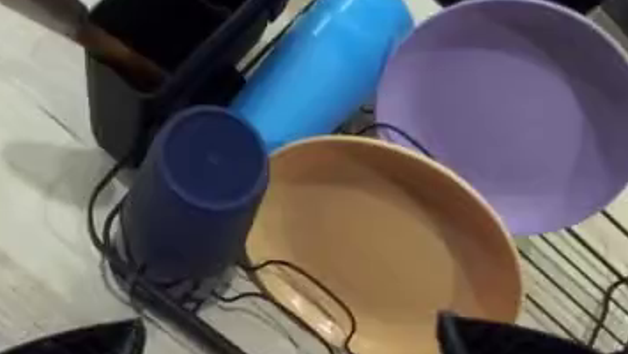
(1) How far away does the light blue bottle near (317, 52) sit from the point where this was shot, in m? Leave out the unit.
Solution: 0.41
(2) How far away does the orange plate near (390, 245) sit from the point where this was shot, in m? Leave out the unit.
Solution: 0.39
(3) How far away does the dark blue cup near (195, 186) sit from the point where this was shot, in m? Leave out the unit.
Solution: 0.29
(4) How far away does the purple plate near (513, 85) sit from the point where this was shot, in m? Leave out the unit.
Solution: 0.43
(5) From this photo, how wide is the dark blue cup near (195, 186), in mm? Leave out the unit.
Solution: 60
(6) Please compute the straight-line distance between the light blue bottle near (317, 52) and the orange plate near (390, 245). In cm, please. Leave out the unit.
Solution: 13
